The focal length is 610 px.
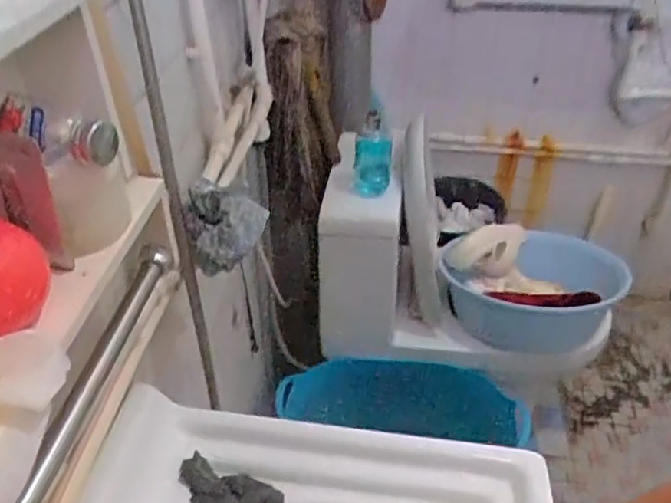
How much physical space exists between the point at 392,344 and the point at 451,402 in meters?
0.243

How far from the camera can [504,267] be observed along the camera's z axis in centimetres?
144.4

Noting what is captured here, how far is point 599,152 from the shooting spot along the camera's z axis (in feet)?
5.672

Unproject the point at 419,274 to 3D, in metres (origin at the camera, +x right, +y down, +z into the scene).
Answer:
(0.186, 0.050, 1.350)

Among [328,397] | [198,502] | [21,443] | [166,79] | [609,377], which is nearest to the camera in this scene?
[21,443]

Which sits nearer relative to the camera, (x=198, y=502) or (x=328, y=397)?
(x=198, y=502)

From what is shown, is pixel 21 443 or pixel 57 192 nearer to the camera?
pixel 21 443

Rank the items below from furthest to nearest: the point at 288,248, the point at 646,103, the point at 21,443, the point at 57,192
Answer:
the point at 646,103 → the point at 288,248 → the point at 57,192 → the point at 21,443

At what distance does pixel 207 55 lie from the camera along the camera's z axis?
0.848 metres

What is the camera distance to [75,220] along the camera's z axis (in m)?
0.417

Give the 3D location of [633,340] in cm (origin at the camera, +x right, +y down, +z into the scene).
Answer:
(93.6, 27.9, 191.6)

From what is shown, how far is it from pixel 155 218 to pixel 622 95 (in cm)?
144.6

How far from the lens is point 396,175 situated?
4.194 ft

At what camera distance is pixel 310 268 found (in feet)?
4.264

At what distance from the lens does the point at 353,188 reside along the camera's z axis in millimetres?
1227

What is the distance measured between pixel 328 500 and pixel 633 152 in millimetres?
1462

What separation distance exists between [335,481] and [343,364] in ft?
2.460

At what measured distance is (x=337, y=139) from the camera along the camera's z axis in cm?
119.4

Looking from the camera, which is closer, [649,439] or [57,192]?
[57,192]

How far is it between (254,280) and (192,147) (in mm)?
446

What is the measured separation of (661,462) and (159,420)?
148.0cm

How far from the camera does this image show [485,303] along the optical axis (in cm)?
129.2

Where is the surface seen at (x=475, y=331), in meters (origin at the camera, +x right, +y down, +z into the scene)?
(0.313, 0.179, 1.353)
